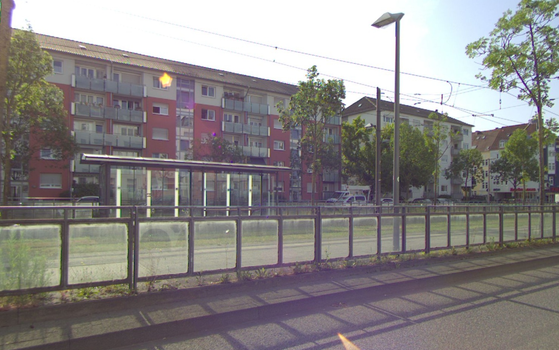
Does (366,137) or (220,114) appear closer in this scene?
(220,114)

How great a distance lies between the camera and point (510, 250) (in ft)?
28.7

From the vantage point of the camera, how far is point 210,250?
7.00 meters

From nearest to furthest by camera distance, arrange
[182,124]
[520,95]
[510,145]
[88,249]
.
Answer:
[88,249]
[520,95]
[510,145]
[182,124]

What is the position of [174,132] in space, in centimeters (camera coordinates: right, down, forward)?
(-1173, -455, 4081)

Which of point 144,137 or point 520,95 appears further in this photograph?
point 144,137

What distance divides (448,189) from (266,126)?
145ft

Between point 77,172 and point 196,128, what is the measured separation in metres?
13.3

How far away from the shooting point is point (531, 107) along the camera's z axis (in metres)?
12.4

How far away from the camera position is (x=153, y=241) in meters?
10.4

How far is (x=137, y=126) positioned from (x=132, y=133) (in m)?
0.95

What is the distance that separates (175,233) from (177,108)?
31.1 metres

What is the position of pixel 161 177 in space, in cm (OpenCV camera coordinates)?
(-1298, 19, 3985)

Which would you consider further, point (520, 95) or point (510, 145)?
point (510, 145)

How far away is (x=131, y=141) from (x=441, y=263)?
118ft

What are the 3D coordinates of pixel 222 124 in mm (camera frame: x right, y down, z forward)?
(-7115, -5959, 45481)

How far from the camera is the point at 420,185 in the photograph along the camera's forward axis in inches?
2640

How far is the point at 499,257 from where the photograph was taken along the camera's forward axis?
802 cm

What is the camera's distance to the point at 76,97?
118ft

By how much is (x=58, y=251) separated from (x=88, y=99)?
31.7 meters

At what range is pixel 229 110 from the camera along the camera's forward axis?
4612 cm

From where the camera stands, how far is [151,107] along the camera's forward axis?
1724 inches

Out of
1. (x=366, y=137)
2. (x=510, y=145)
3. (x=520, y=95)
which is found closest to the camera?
(x=520, y=95)
